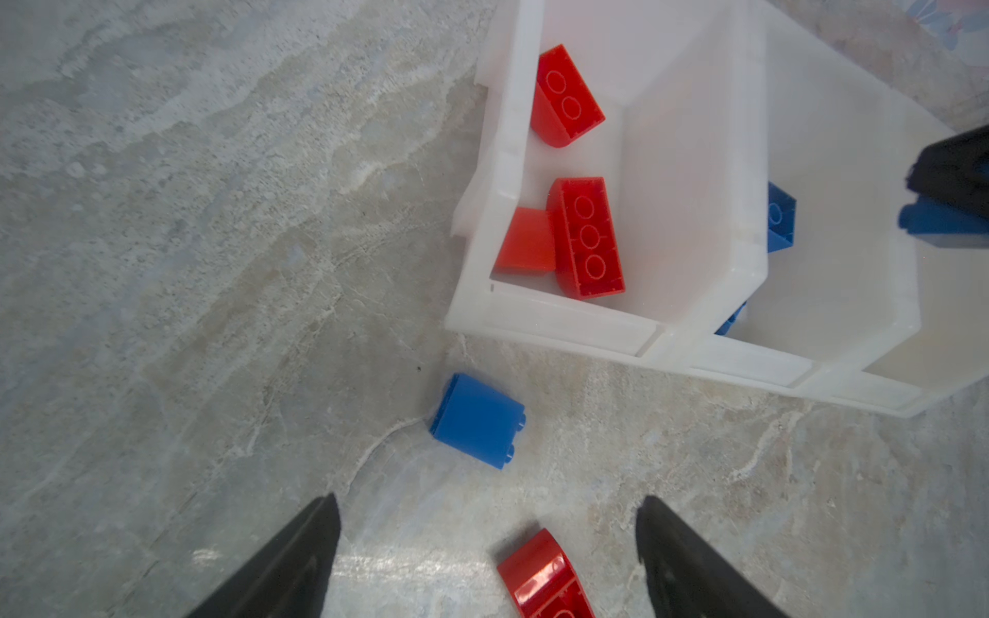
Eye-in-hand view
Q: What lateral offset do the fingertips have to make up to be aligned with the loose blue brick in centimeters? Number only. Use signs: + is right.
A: -0.6
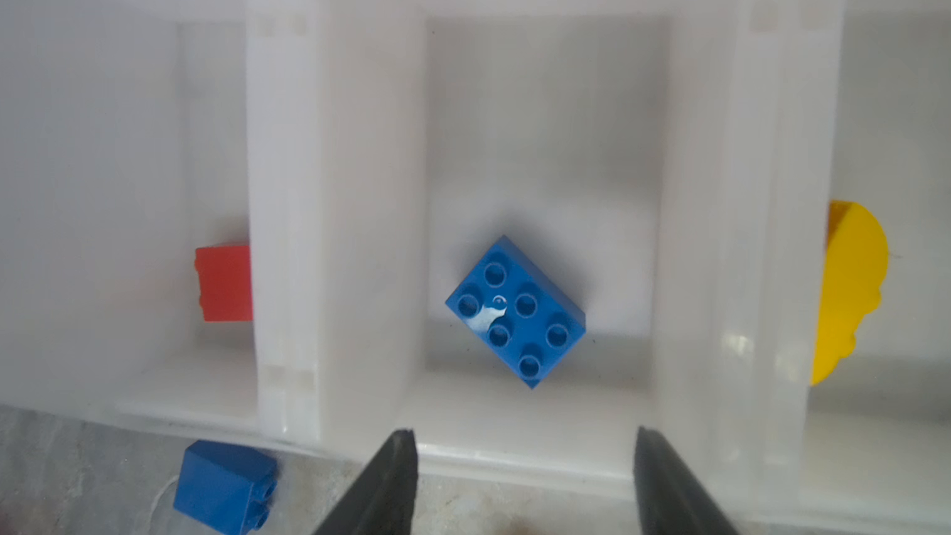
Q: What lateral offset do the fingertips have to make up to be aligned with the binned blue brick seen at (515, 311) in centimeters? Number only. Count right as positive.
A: -0.9
